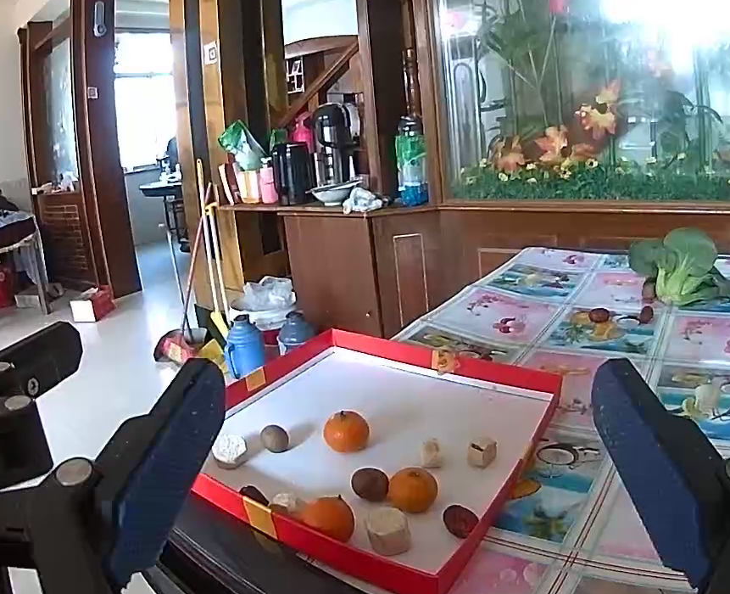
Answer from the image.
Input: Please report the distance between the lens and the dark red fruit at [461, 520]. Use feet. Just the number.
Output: 1.0
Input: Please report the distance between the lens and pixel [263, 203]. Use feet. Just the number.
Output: 6.6
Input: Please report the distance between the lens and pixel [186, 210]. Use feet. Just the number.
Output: 7.8
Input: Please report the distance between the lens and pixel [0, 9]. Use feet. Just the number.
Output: 11.4
